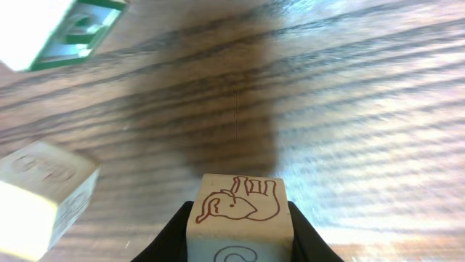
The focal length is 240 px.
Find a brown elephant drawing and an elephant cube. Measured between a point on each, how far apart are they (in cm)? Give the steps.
Brown elephant drawing: pixel (236, 203), depth ≈ 7.9 cm
Elephant cube: pixel (240, 223), depth ≈ 7.2 cm
Gap in the image plane ≈ 0.4 cm
Depth gap = 7.9 − 7.2 = 0.7 cm
Straight-line distance = √(gap in the image plane² + depth gap²) = √(0.4² + 0.7²) = 0.8 cm
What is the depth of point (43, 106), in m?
0.101
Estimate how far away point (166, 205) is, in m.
0.119
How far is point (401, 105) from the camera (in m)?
0.094
